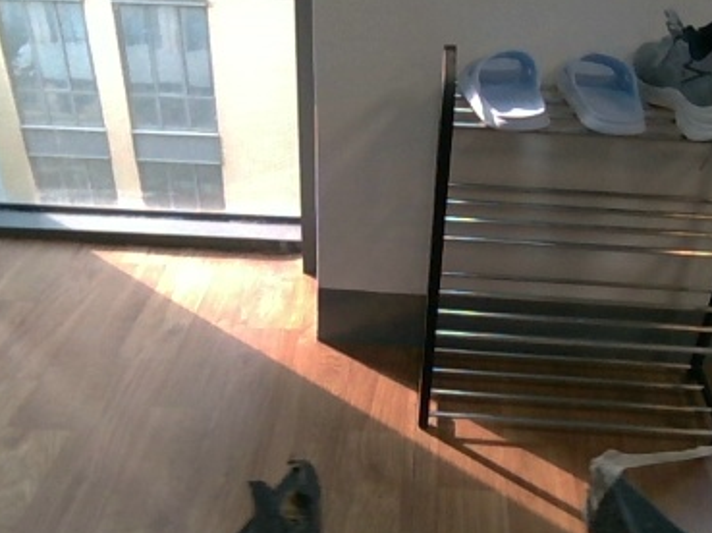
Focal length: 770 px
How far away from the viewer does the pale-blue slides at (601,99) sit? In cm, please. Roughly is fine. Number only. 96
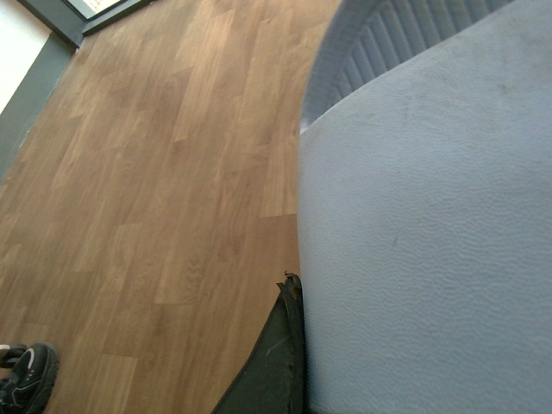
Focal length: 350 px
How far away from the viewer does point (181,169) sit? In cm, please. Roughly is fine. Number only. 87
